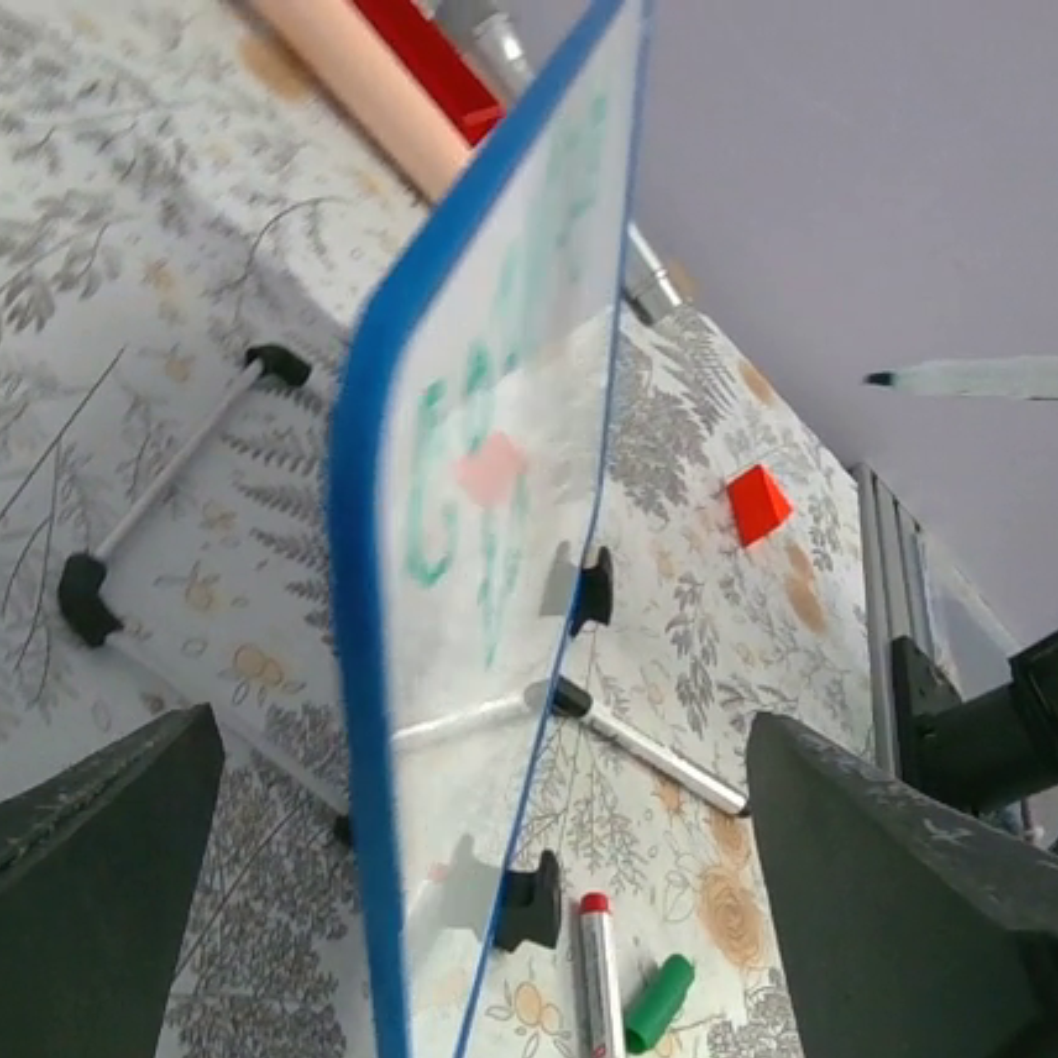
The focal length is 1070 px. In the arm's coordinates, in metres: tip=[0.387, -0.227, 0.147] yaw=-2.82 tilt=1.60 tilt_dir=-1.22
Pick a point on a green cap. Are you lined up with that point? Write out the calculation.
Green cap: at (651, 1012)
Where the gripper would land if lowered straight down: (425, 772)
Error right in the picture ≈ 0.185 m
Error up in the picture ≈ 0.048 m, after correcting for the viewing angle (in raw pixels, the point is below the landing spot)
Picture right, in the arm's axes = (cos(yaw), sin(yaw)) = (cos(-2.82), sin(-2.82)) = (-0.949, -0.316)
Picture up, in the arm's axes = (-sin(yaw), cos(yaw)) = (0.316, -0.949)
Move = error right * picture right + error up * picture up = 0.185 * (-0.949, -0.316) + 0.048 * (0.316, -0.949) = (-0.160, -0.104) m
Target = tip + move = (0.387, -0.227) + (-0.160, -0.104) = (0.227, -0.331) m
Length of the move = sqrt((-0.160)^2 + (-0.104)^2) = 0.191 m
Lined up (within 0.02 m)? 0.191 >= 0.02, so no
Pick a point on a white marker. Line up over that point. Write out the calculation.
White marker: at (1044, 376)
Where the gripper would land if lowered straight down: (425, 772)
Error right in the picture ≈ 0.105 m
Error up in the picture ≈ 0.109 m
Picture right, in the arm's axes = (cos(yaw), sin(yaw)) = (cos(-2.82), sin(-2.82)) = (-0.949, -0.316)
Picture up, in the arm's axes = (-sin(yaw), cos(yaw)) = (0.316, -0.949)
Move = error right * picture right + error up * picture up = 0.105 * (-0.949, -0.316) + 0.109 * (0.316, -0.949) = (-0.065, -0.137) m
Target = tip + move = (0.387, -0.227) + (-0.065, -0.137) = (0.322, -0.364) m
Length of the move = sqrt((-0.065)^2 + (-0.137)^2) = 0.152 m
Already lined up (within 0.02 m)? 0.152 >= 0.02, so no
